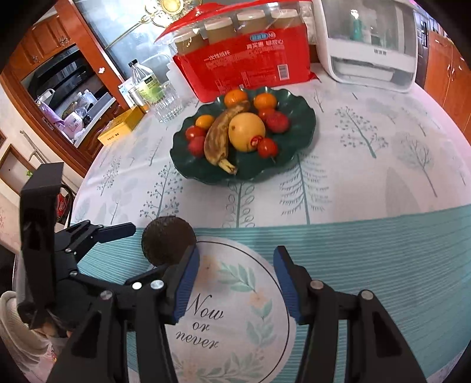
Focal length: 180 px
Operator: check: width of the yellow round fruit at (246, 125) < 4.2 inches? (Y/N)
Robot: Y
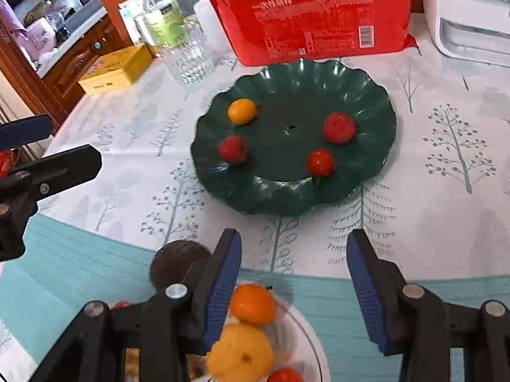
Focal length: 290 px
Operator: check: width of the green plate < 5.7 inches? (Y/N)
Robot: N
